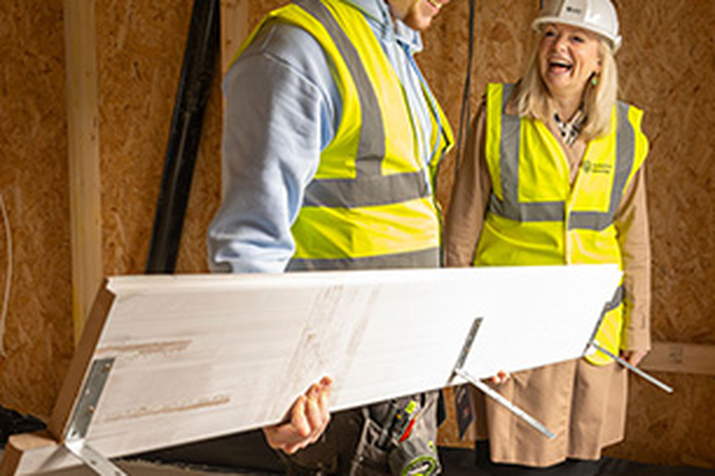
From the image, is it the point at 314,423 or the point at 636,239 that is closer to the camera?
the point at 314,423

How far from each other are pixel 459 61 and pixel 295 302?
2.49 m

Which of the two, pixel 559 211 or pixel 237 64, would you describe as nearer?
pixel 237 64

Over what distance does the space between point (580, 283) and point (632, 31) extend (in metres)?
1.88

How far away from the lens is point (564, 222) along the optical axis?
2842 millimetres

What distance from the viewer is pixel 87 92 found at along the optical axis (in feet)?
13.7

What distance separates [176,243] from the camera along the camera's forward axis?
4.17m

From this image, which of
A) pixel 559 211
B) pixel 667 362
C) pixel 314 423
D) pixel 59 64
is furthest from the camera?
pixel 59 64

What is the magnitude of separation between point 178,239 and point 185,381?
9.26 feet

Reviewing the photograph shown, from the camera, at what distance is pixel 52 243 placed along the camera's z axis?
14.6 feet

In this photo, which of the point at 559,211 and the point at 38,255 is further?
the point at 38,255

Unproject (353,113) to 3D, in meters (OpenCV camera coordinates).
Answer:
(-0.01, -0.21, 1.77)

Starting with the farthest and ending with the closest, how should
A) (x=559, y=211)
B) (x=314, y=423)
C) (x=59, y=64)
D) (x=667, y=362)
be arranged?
(x=59, y=64) > (x=667, y=362) > (x=559, y=211) > (x=314, y=423)

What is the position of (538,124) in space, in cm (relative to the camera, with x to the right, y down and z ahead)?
(49, -30, 285)

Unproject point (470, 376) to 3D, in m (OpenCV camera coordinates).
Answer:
(0.20, 0.24, 1.87)

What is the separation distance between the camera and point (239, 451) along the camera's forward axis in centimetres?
415

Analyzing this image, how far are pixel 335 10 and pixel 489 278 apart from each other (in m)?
0.53

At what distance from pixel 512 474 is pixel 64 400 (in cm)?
190

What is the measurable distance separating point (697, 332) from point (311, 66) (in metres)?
2.39

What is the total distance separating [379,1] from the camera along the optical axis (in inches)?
74.2

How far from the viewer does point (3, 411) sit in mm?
4520

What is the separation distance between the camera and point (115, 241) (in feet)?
14.2

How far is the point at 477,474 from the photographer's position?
152 inches
